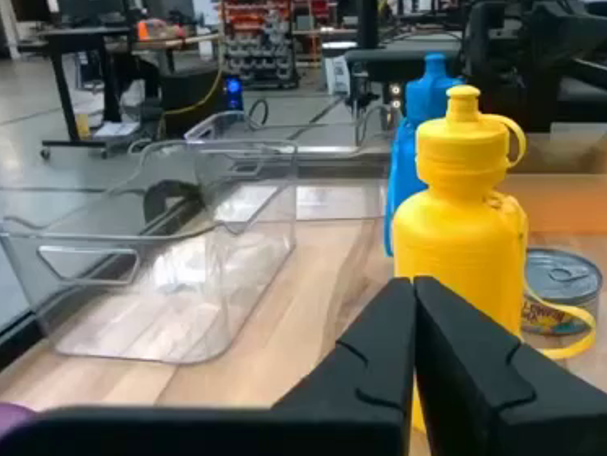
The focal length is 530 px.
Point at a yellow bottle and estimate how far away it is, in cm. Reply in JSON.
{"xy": [461, 222], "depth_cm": 26.0}
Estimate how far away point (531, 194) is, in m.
0.557
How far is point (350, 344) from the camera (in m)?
0.074
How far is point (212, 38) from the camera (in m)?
4.794
